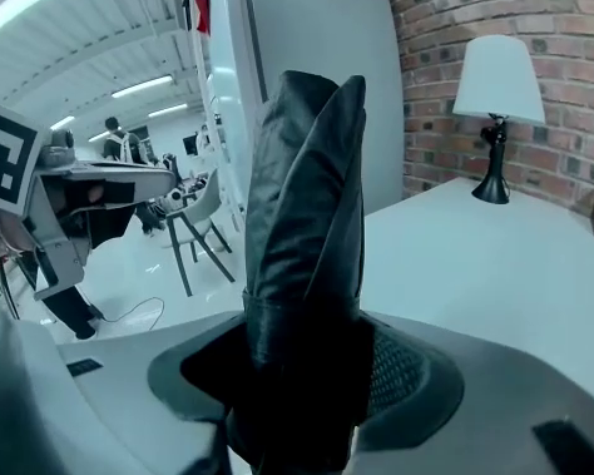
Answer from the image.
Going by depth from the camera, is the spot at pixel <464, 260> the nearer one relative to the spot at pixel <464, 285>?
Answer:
No
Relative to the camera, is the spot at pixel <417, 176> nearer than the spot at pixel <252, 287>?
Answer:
No
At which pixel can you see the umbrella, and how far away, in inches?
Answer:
<306, 217>, 2.8 inches
